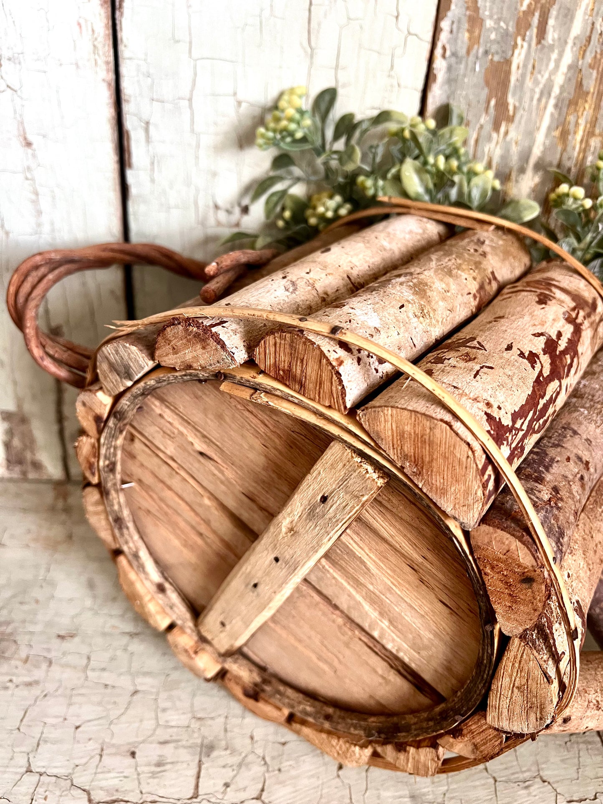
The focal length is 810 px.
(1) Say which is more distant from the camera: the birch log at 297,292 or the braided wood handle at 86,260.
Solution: The braided wood handle
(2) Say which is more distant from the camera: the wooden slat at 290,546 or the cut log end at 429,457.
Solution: The wooden slat
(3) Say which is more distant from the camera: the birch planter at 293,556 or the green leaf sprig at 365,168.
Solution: The green leaf sprig
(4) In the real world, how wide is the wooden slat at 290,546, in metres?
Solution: 0.025 metres
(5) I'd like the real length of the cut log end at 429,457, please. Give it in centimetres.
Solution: 5.3 centimetres
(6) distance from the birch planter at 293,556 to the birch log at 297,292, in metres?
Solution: 0.111 metres
